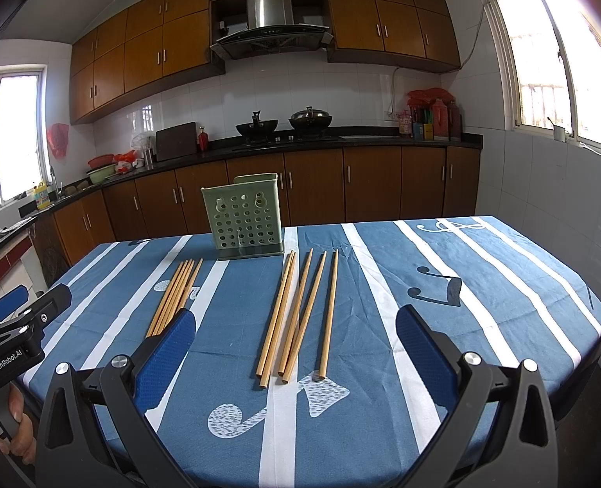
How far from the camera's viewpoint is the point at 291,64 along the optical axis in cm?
166.0

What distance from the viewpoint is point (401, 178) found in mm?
1555

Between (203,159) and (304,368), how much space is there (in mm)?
1551

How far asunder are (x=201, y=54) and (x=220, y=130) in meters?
0.747

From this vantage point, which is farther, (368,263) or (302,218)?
(302,218)

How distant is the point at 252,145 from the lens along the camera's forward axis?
160.6 cm

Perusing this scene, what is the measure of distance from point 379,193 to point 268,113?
1.156 metres

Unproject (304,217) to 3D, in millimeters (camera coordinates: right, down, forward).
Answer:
(27, -186, 1667)

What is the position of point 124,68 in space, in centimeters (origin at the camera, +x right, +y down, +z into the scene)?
(-149.5, -149.0, 120.6)

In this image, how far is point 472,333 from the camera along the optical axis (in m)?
0.232

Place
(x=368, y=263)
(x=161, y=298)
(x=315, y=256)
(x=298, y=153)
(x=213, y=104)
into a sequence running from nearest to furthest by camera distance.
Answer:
(x=161, y=298)
(x=368, y=263)
(x=315, y=256)
(x=298, y=153)
(x=213, y=104)

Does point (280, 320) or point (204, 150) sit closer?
point (280, 320)

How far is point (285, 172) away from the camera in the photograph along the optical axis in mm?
1523

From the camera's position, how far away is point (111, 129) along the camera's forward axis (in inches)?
69.23

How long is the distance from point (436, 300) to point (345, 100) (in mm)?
2025

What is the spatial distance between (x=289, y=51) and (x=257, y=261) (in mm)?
2035

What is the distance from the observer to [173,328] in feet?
0.296

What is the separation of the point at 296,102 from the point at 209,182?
103.2cm

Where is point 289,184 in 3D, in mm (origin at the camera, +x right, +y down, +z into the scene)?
(-72, -394, 1561)

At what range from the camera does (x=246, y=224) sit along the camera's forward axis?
1.405 ft

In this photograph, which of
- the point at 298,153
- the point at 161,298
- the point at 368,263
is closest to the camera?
the point at 161,298

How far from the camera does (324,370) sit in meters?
0.222

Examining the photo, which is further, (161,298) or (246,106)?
(246,106)
